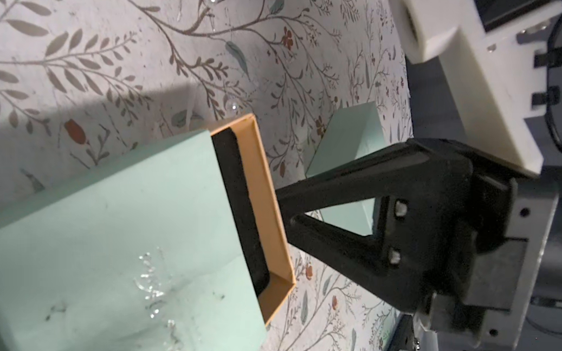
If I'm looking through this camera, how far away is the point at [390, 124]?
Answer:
That's 53.5cm.
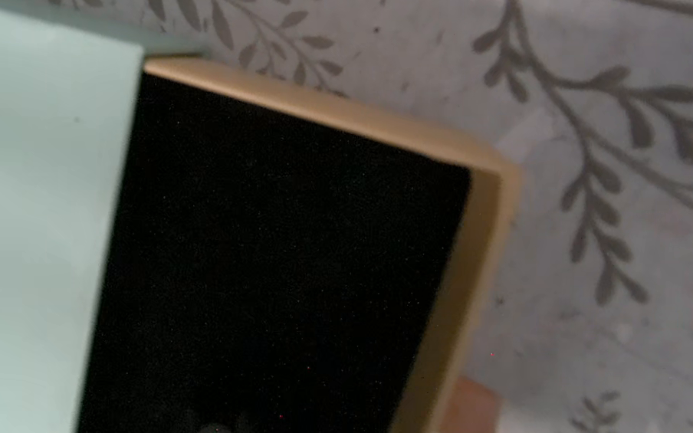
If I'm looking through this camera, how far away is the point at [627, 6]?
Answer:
That's 9.7cm.
